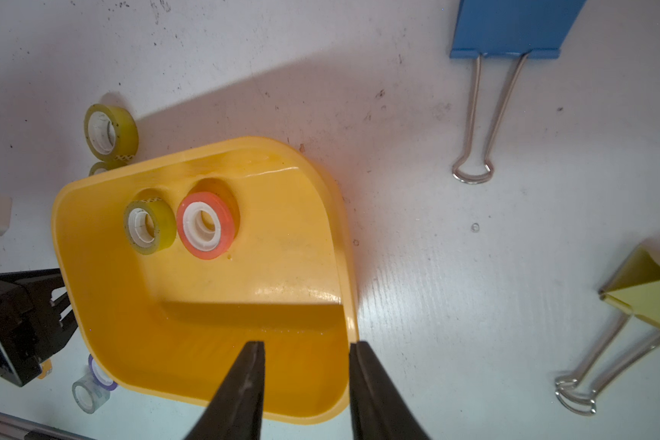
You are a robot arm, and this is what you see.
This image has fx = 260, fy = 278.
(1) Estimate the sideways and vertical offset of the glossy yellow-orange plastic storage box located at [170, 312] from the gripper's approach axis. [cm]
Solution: Left: 15.5 cm, then down: 12.4 cm
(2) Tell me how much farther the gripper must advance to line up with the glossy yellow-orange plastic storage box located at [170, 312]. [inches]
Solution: Roughly 5.3 in
